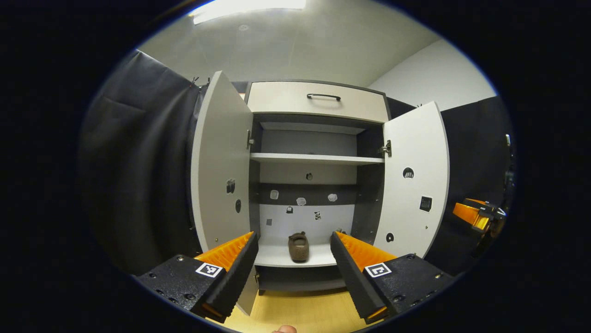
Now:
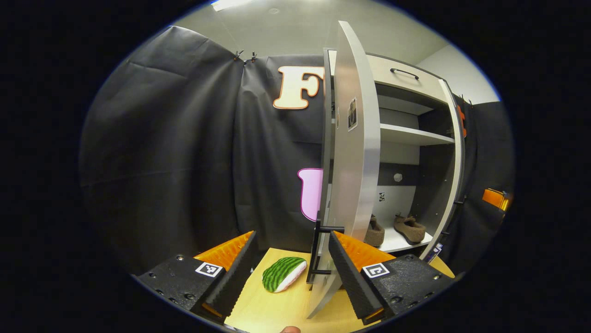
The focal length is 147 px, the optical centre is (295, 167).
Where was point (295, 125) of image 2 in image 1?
hidden
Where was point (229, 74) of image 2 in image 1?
[183, 103]
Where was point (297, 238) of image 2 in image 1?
hidden
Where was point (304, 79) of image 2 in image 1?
hidden
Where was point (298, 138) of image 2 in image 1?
hidden
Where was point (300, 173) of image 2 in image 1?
hidden
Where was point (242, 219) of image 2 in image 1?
[196, 234]
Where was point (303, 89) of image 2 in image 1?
hidden
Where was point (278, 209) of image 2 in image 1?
hidden
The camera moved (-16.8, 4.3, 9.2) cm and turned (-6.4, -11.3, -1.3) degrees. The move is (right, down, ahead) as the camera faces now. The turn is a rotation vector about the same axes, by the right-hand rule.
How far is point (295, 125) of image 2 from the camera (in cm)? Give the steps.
Same point in image 1: hidden, so can't triangulate
Depth by eye ≈ 66.1 cm
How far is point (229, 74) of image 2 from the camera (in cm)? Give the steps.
Same point in image 1: (183, 103)
Lens distortion: too large to triangulate
Depth by eye ≈ 55.3 cm
